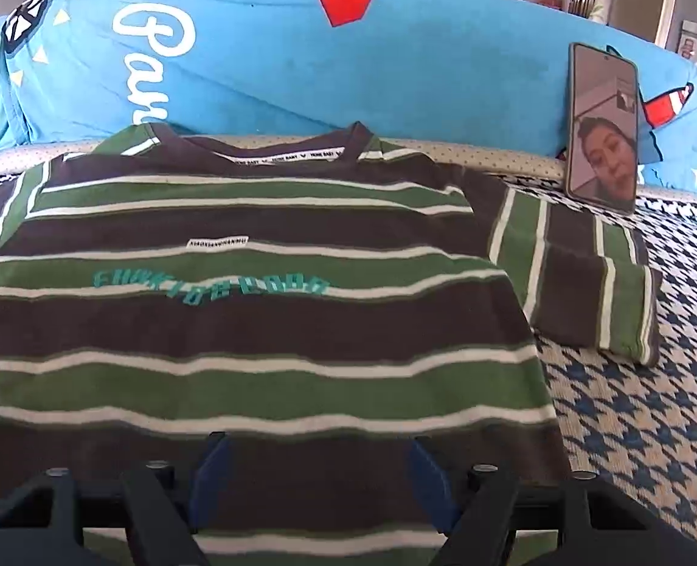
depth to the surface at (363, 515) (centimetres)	15.4
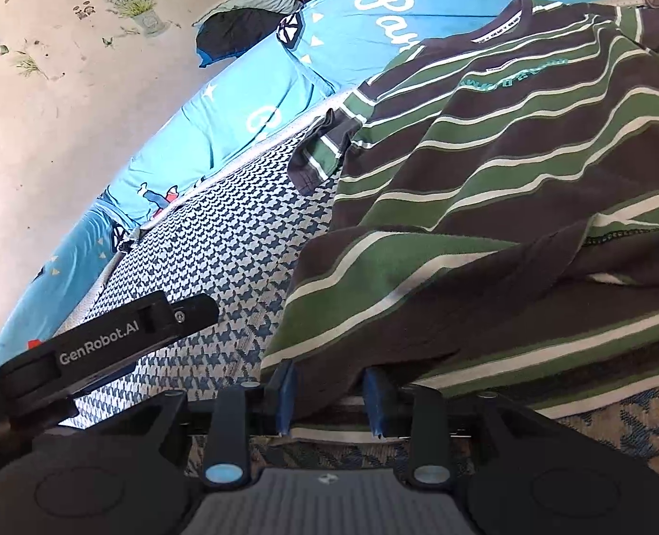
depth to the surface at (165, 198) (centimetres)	79.1
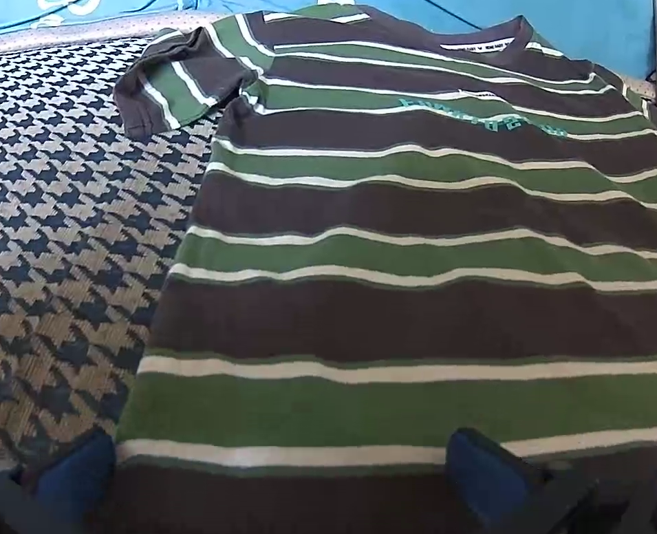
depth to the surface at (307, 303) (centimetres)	19.9
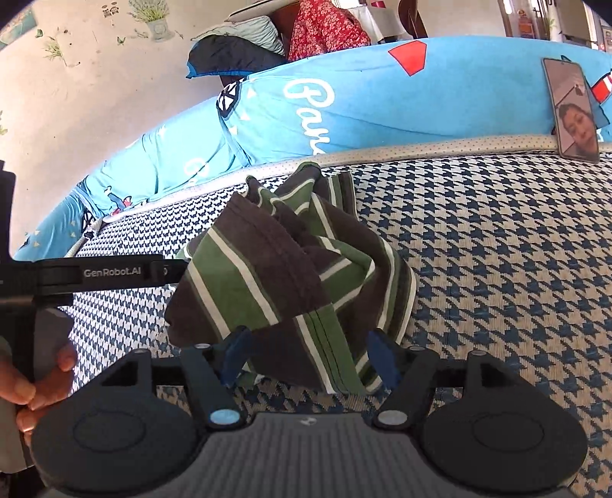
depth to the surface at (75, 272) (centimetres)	12.7
